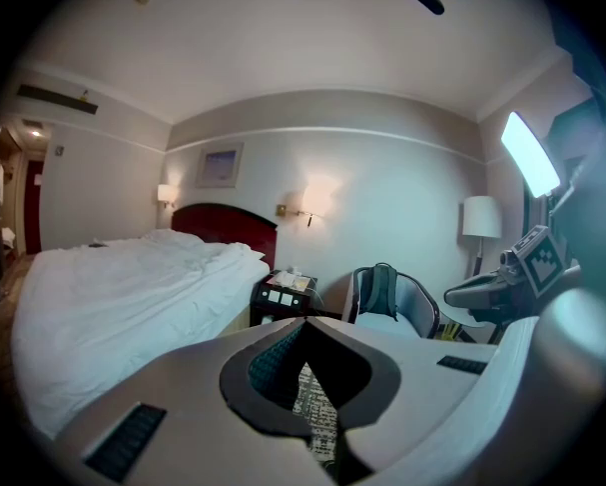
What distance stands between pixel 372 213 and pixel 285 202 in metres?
0.96

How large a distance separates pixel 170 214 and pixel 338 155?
2.83 m

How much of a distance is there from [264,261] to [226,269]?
66.1 cm

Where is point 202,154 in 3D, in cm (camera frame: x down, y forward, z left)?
(-135.2, 188.0, 155.3)

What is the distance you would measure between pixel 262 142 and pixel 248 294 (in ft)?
5.77

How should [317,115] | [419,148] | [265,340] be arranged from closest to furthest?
[265,340], [419,148], [317,115]

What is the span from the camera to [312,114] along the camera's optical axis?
1.49 m

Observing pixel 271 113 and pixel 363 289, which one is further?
pixel 271 113

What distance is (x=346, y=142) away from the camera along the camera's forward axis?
145.2 cm

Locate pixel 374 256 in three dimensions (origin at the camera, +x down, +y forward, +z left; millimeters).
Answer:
(145, 1512, -762)

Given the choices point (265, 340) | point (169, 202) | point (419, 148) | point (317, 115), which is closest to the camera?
point (265, 340)

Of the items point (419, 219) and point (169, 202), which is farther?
point (169, 202)

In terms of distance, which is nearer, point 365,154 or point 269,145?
point 365,154

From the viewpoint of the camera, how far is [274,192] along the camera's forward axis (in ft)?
5.52

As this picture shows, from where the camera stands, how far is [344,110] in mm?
1409

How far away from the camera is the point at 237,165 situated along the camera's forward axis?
1.76m

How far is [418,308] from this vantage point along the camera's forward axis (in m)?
1.05

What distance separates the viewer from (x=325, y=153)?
1.51m

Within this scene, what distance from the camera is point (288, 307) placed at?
48.50 inches

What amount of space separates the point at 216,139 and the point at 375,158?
7.231ft

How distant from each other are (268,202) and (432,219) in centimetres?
186.9

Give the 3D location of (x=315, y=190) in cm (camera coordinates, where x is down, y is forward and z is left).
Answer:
(-49.1, 136.6, -12.0)

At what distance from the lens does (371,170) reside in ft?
4.69
